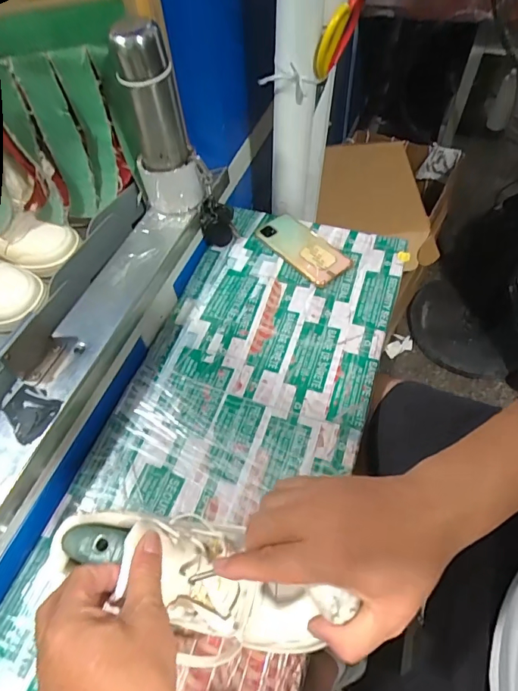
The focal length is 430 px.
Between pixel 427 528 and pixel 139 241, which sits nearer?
pixel 427 528

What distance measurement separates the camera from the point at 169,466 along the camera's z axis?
1.722 feet

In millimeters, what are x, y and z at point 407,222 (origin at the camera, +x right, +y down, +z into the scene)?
(523, -435, 1509)

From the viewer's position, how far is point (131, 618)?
0.963 feet

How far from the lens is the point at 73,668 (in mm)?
269

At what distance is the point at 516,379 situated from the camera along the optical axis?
1263mm

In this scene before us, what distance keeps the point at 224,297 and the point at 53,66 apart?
1.226ft

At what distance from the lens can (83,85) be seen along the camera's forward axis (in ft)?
1.881

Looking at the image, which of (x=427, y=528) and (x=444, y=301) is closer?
(x=427, y=528)

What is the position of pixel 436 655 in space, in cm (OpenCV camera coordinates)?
(16.3, 28.4, 39.1)

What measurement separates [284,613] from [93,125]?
65.2 centimetres

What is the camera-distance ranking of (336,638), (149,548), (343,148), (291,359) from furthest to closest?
(343,148), (291,359), (149,548), (336,638)

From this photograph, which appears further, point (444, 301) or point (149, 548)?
point (444, 301)

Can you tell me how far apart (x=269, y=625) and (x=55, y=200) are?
61.4cm

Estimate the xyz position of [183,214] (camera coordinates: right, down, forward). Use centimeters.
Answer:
(-11.6, -20.3, 66.0)

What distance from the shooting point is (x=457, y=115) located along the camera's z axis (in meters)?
1.680

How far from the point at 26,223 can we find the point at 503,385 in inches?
51.11

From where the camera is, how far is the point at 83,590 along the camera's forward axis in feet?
1.015

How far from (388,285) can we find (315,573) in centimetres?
48.1

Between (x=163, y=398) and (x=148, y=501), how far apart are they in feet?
0.443

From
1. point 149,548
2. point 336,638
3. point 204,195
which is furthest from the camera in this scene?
point 204,195

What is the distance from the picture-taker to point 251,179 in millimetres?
833

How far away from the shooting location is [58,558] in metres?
0.381
